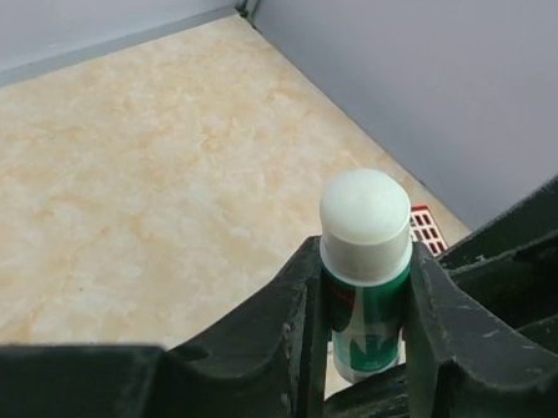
<question>Which is at a greater distance from the camera, point (298, 116) or the green-and-white plastic glue stick at (365, 225)?</question>
<answer>point (298, 116)</answer>
<question>Give the depth of point (279, 91) relative to the camera. Give it in m. Leave out the unit.</question>
<answer>0.810</answer>
<question>Checking: how far is point (121, 335) from the green-and-white plastic glue stick at (365, 225), in m? Leave out the unit.</question>
<answer>0.475</answer>
<question>What depth would a depth sensor at the camera report for point (226, 43), in m? Leave out the unit.</question>
<answer>0.829</answer>
<question>Work out which of point (121, 335) and point (112, 82) is closer to the camera.</question>
<answer>point (121, 335)</answer>
<question>What's the range from the camera to point (207, 18), in m? Leave out the unit.</question>
<answer>0.849</answer>
